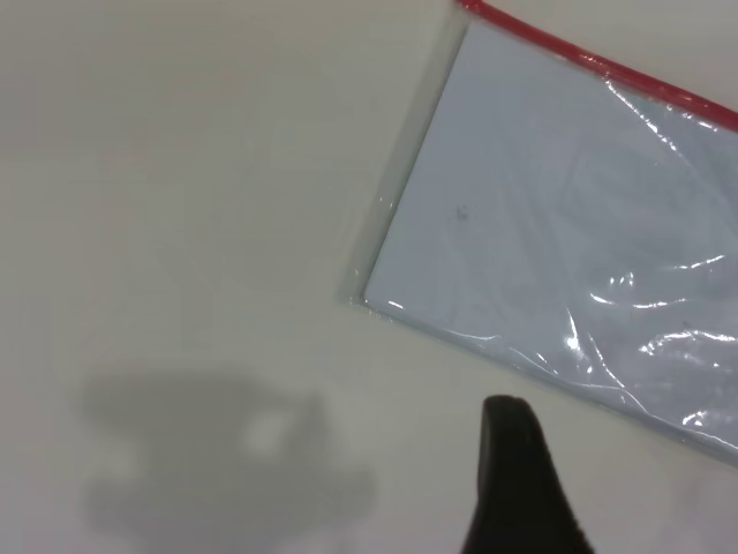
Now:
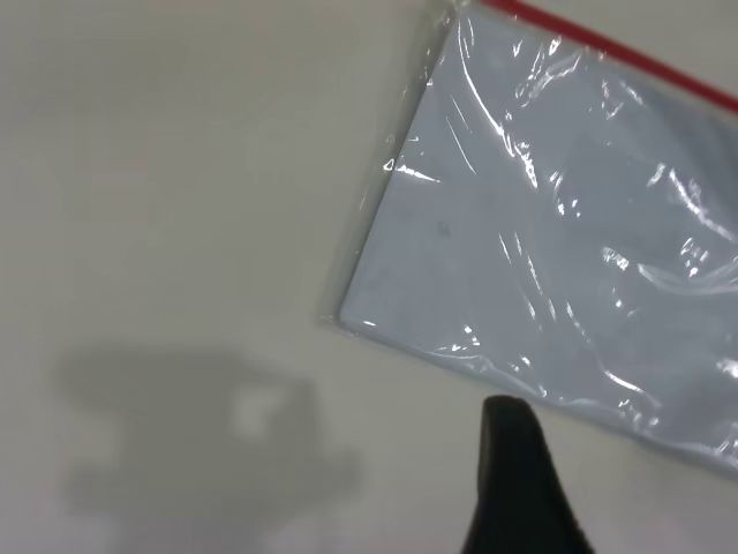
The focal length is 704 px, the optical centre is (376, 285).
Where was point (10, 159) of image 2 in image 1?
[45, 173]
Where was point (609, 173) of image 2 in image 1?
[615, 180]
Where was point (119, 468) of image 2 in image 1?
[146, 464]
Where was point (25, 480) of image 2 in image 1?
[58, 476]
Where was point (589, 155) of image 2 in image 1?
[596, 163]
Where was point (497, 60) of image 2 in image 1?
[505, 73]
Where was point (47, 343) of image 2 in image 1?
[79, 345]
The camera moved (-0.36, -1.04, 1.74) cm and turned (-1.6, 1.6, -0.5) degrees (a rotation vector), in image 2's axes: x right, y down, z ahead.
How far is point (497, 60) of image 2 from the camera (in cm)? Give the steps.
Match in image 1: (505, 73)
Lens distortion: small
With the camera's turn undone = (505, 73) rotated by (1.6, -1.6, 0.5) degrees = (488, 53)
Shift in x = 488 − 497 = -9 px, too small to triangulate
Estimated depth ≈ 47.2 cm
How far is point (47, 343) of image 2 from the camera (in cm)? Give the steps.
Match in image 1: (79, 345)
Lens distortion: small
With the camera's turn undone = (79, 345) rotated by (1.6, -1.6, 0.5) degrees = (56, 323)
Shift in y = 323 − 343 = -20 px
Pixels from centre = 323 − 285 = 38 px
Depth = (focal length × move down − pixels from centre × move ahead) / shift = (704 × (-1.04) − 38 × 1.74) / (-20) = (-732.16 − 66.12) / (-20) = -798.28 / (-20) = 39.9 cm
